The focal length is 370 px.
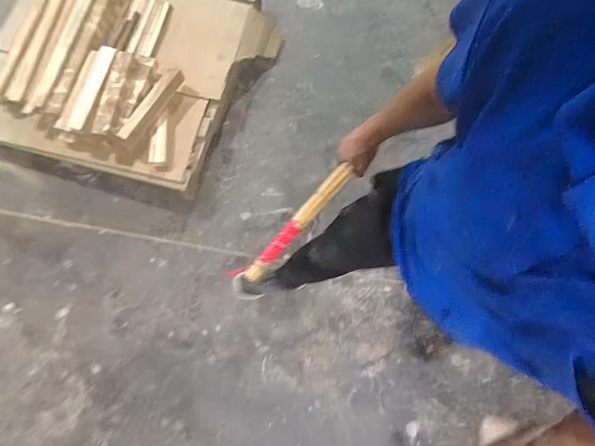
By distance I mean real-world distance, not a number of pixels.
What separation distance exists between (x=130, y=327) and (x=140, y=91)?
95.3cm

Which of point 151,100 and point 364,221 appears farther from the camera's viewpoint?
point 151,100

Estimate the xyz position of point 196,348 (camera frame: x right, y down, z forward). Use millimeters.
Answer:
(-403, 504, 1464)

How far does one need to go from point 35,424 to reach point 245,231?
1.102 meters

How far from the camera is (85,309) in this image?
146.7 centimetres

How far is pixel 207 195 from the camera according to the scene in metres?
1.571

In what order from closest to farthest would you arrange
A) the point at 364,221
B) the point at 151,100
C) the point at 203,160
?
the point at 364,221, the point at 151,100, the point at 203,160

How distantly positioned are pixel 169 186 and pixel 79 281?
569 mm

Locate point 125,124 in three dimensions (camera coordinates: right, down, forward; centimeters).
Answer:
(-65.8, -37.9, 140.1)

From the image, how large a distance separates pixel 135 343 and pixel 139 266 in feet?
1.058

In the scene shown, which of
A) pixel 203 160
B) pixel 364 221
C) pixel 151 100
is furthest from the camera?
pixel 203 160

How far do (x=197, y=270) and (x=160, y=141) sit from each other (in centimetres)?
54.6

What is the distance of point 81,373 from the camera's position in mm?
1439

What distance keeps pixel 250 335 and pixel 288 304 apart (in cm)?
19.3

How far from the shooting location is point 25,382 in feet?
4.757

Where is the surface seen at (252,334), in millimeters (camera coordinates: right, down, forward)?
(-181, 448, 1469)

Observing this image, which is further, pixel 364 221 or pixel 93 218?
pixel 93 218

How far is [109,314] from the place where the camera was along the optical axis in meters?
1.471

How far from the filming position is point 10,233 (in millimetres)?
1644

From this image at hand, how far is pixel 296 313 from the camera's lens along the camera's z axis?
4.873 ft

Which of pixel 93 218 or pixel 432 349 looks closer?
pixel 432 349

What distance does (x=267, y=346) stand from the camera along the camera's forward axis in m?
1.459

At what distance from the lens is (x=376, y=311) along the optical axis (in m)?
1.502
